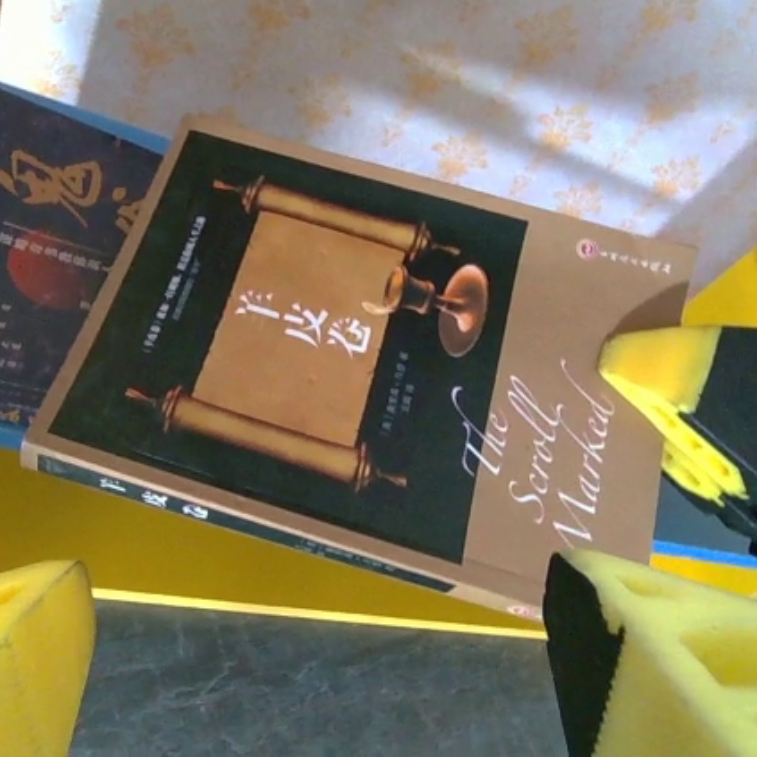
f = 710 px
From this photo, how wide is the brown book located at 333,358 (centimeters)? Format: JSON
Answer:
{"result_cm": 19.9}
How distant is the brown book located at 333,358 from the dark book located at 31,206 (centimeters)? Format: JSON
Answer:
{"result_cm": 14.0}
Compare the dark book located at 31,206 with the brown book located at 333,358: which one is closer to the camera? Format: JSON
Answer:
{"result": "brown book"}
